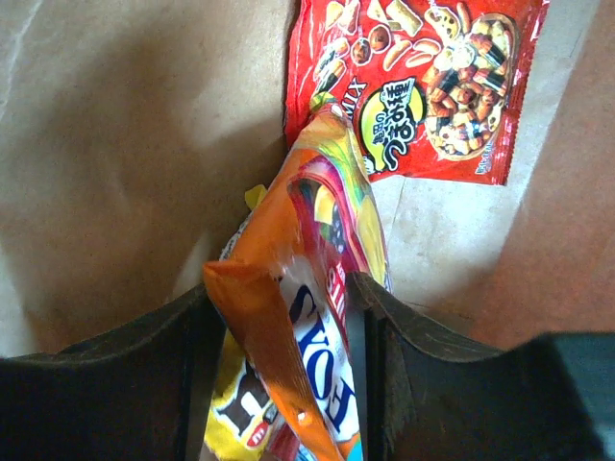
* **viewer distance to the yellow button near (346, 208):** yellow button not visible
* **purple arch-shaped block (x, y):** purple arch-shaped block not visible
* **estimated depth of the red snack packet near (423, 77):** 0.191 m
